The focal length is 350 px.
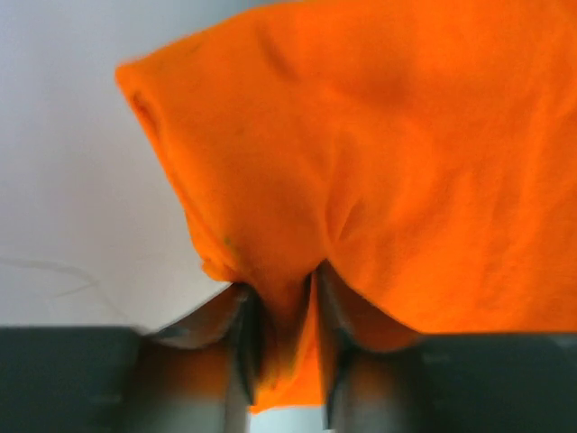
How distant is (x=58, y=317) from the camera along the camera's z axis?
158 mm

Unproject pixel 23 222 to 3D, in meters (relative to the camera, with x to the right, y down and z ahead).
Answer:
(-0.111, 0.002, 0.144)

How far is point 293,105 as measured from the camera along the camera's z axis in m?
0.146

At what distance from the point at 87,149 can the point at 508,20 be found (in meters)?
0.205

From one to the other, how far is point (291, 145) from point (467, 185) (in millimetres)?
97

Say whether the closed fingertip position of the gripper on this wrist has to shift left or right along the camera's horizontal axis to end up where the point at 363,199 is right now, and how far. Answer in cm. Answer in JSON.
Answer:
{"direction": "right", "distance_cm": 3.4}

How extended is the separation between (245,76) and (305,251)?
2.87 inches

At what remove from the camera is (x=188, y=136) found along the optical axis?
129 mm

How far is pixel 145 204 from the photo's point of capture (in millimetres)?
195

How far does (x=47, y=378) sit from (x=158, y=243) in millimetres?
182

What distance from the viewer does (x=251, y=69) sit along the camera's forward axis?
0.461ft

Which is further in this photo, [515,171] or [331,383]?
[515,171]

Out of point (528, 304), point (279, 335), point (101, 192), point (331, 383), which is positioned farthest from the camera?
point (528, 304)

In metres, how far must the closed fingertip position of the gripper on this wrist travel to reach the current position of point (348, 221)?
0.034

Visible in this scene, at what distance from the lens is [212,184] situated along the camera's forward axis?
4.99 inches

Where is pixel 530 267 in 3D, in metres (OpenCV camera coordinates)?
(0.131, 0.027, 0.193)

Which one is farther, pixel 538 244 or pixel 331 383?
pixel 538 244

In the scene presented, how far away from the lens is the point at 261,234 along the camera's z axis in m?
0.126

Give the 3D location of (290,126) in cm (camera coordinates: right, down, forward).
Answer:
(-0.1, -3.7, 14.5)

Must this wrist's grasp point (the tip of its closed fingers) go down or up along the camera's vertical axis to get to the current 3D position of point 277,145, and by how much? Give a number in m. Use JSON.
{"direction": "up", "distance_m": 0.047}

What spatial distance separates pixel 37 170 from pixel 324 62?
0.129 metres

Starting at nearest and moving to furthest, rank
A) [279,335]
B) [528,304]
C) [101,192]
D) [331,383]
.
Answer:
[331,383] → [279,335] → [101,192] → [528,304]

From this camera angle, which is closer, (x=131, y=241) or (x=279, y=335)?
(x=279, y=335)

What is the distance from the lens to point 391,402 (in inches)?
1.78

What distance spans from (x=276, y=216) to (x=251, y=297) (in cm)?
3.9

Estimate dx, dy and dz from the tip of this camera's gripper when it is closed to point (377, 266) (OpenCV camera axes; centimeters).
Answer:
(4.3, 0.5, 2.3)

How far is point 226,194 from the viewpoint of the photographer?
127mm
